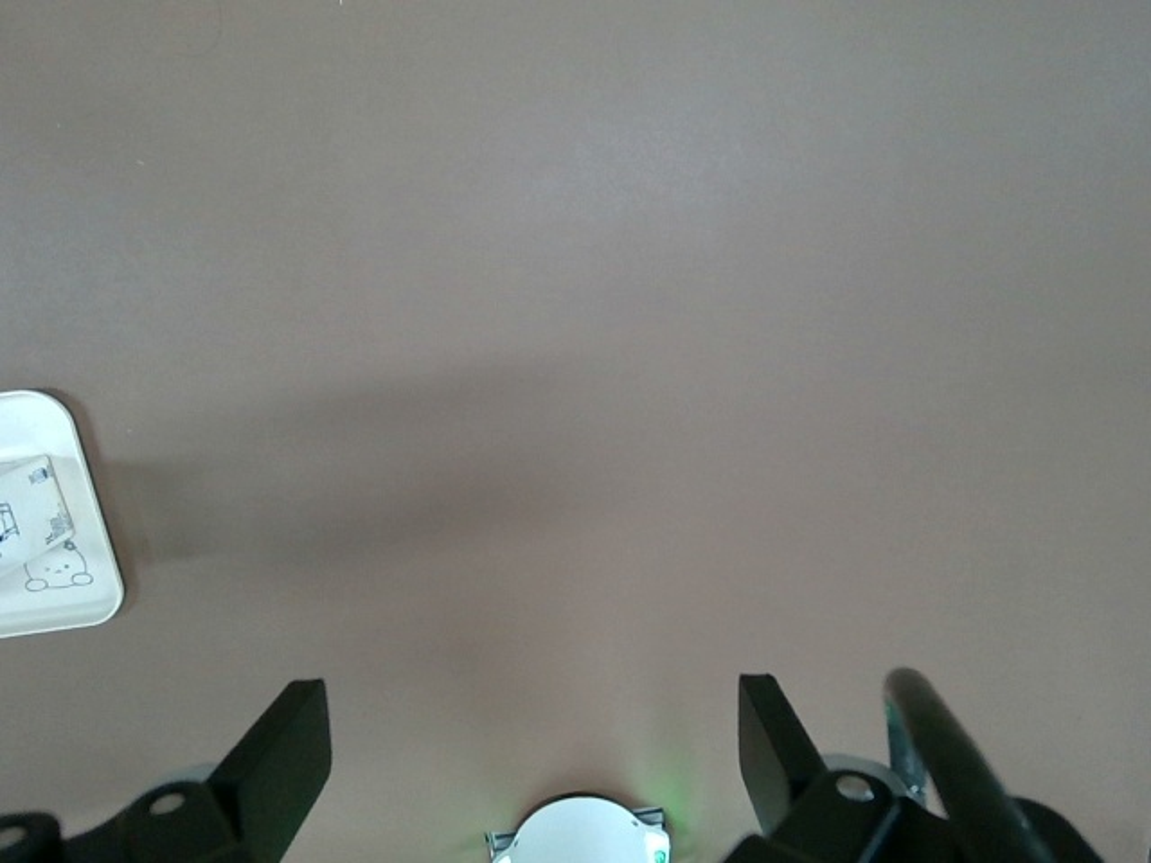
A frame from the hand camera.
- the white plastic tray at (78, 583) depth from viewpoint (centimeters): 62.6
